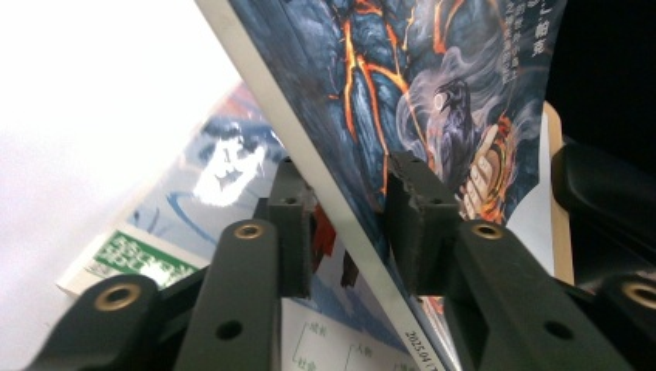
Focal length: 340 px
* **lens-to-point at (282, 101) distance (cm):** 7.6
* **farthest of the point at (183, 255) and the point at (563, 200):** point at (563, 200)
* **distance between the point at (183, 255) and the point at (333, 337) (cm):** 7.5
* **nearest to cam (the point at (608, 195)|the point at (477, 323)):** point at (477, 323)
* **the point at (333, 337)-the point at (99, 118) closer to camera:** point at (333, 337)
